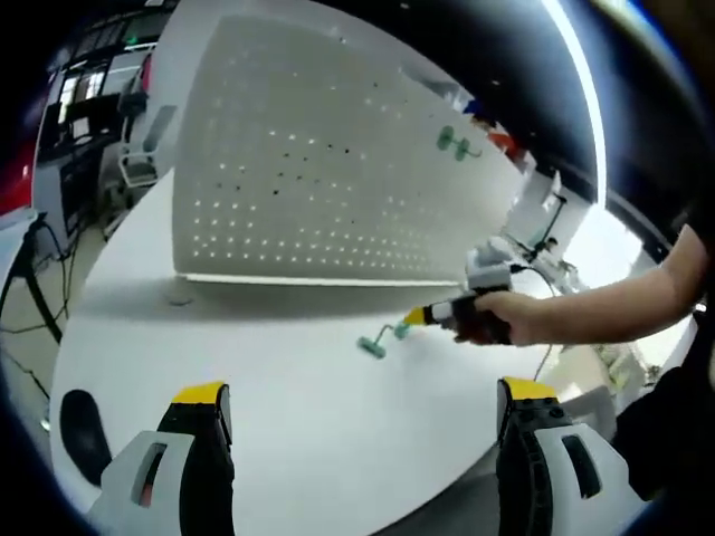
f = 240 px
* **point-to-point distance point x=432, y=256–the hook at pixel x=373, y=348:** 10.9 inches
* **point x=410, y=401 to point x=308, y=180 dist:** 12.9 inches
* **the plate at pixel x=325, y=168 z distance from camera:** 11.6 inches
* **distance the bench at pixel x=279, y=391 to the plate at pixel x=325, y=168:** 11.2 inches
* **the hook at pixel x=373, y=348 distance from viewpoint:** 13.2 inches
* **camera depth of the bench at pixel x=279, y=391:** 9.2 inches
* **spatial distance point x=401, y=241 to point x=459, y=347:** 9.3 inches
